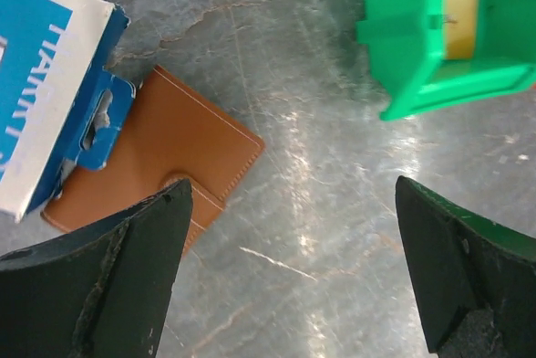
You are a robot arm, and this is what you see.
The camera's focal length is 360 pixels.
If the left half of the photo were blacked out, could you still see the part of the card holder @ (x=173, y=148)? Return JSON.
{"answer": "no"}
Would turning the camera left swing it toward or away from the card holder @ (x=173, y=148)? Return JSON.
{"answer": "toward"}
